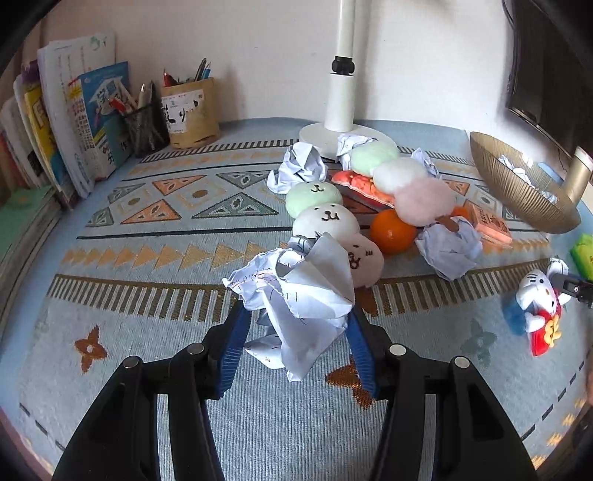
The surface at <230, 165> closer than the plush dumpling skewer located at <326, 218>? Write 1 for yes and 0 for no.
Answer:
0
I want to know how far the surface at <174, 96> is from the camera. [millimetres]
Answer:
259 mm
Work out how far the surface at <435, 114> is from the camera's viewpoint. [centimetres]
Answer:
36 cm
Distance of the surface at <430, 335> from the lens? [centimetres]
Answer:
13 cm
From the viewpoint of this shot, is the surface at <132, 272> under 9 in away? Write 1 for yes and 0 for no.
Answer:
1
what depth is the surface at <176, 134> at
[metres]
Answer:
0.31 m
